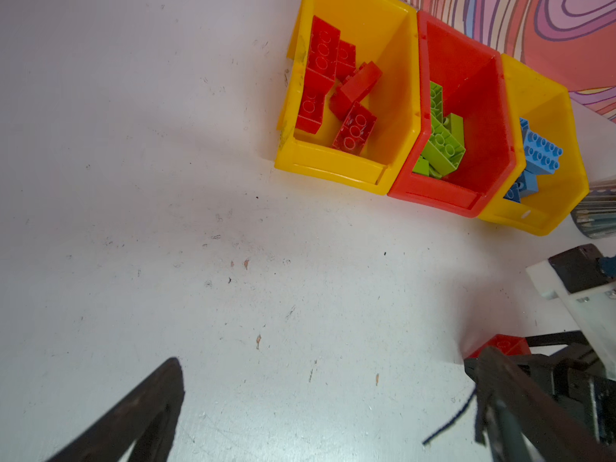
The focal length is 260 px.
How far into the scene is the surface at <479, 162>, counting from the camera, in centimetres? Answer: The surface at <479, 162> has a depth from the camera of 30 cm.
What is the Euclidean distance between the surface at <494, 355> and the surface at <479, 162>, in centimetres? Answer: The straight-line distance between the surface at <494, 355> and the surface at <479, 162> is 28 cm.
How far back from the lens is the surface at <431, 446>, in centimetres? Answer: In this image, the depth of the surface at <431, 446> is roughly 26 cm.
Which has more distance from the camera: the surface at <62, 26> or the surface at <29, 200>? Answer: Of the pair the surface at <29, 200> and the surface at <62, 26>, the one farther out is the surface at <62, 26>.
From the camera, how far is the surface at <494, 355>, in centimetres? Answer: The distance from the camera to the surface at <494, 355> is 8 cm.
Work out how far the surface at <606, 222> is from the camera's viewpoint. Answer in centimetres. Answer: From where the picture was taken, the surface at <606, 222> is about 39 cm away.
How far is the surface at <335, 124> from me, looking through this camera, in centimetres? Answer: From the viewpoint of this photo, the surface at <335, 124> is 30 cm away.
